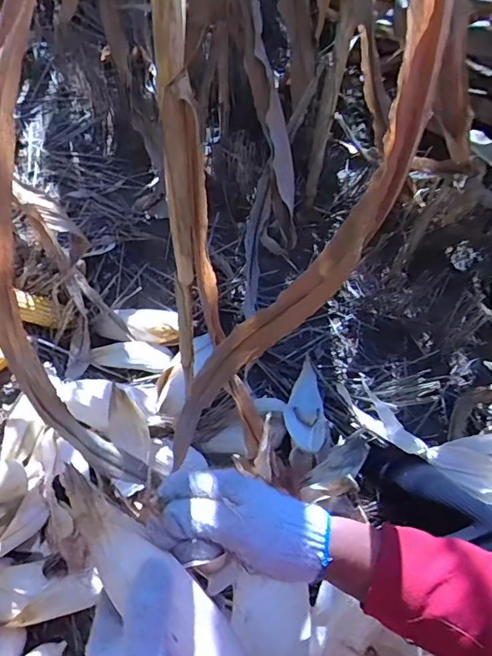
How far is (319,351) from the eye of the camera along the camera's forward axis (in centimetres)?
101.2

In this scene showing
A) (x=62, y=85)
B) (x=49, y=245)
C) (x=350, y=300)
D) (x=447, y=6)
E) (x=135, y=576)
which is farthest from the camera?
(x=62, y=85)

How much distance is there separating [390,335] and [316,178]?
39.9 centimetres

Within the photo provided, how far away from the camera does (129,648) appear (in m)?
0.316

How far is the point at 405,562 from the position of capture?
1.169ft

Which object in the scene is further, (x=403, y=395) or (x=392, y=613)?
(x=403, y=395)

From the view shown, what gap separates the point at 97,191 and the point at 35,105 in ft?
1.333

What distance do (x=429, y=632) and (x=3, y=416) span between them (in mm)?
730

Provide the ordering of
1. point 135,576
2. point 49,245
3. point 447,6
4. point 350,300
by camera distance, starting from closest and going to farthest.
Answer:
point 447,6
point 135,576
point 49,245
point 350,300

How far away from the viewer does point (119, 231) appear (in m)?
1.089

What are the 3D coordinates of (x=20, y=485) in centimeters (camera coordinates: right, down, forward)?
(-31.4, 21.8, 67.8)

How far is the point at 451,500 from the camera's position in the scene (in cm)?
56.2

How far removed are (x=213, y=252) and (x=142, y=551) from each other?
828mm

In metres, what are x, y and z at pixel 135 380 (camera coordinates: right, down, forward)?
(-0.215, 0.101, 0.945)

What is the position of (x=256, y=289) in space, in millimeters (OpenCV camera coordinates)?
(21, -81, 1014)

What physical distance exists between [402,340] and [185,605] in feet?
2.629

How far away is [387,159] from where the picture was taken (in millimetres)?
351

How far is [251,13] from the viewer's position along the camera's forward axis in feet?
2.830

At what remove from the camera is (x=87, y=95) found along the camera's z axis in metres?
1.314

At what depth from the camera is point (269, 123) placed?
3.059 feet

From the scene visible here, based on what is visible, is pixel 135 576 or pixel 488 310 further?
pixel 488 310

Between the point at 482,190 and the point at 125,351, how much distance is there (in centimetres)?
77.0

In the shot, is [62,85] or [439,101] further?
[62,85]
